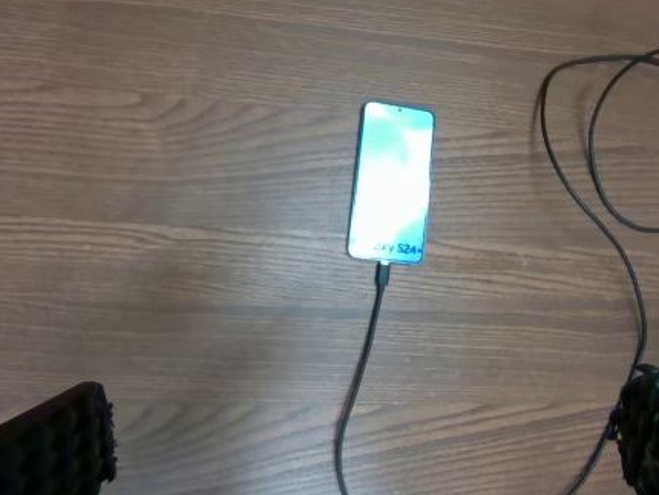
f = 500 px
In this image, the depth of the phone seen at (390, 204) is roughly 48.9 centimetres.
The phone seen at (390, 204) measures 7.4 centimetres across.
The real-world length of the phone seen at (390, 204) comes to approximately 15.5 centimetres.
